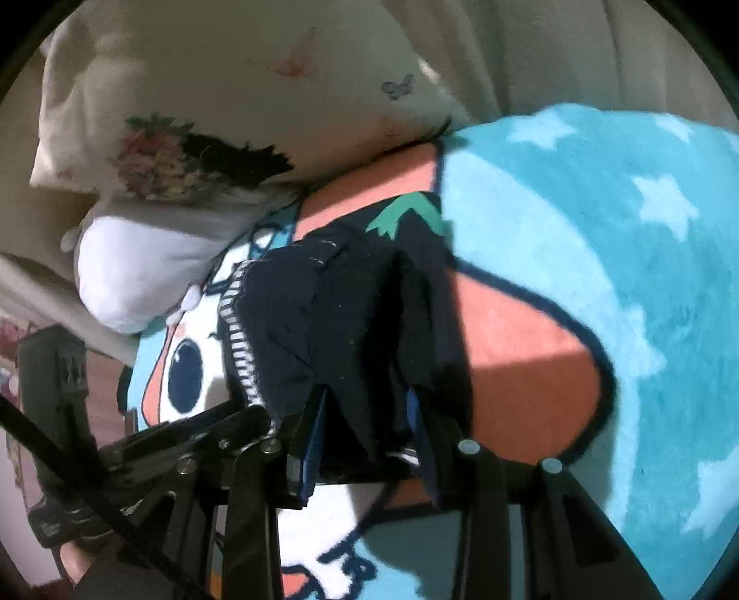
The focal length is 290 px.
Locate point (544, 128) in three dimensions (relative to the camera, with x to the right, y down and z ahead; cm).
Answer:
(13.6, -14.4, 14.7)

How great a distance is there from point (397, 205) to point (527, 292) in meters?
0.082

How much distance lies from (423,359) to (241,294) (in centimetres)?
10.5

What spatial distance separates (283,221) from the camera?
0.259m

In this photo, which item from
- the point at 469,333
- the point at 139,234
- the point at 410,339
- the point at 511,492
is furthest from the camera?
the point at 139,234

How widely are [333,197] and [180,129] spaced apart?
5.61 inches

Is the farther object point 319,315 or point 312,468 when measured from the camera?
point 319,315

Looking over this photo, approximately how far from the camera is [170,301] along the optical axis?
0.317 meters

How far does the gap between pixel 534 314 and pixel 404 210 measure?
0.086 metres

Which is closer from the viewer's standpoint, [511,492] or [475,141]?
[511,492]

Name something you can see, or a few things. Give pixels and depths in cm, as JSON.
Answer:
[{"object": "blanket", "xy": [601, 231], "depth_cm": 11.3}, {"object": "floral cushion", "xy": [222, 139], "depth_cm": 15.0}]

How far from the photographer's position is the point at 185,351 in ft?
0.977

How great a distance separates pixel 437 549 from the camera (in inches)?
4.08

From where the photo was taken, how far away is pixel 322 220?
226mm

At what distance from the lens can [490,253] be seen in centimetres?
14.7

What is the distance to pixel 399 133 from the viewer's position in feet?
0.630

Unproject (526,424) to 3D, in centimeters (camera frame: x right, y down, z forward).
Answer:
(7.5, 5.0, 11.0)

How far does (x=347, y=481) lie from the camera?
13.3 centimetres
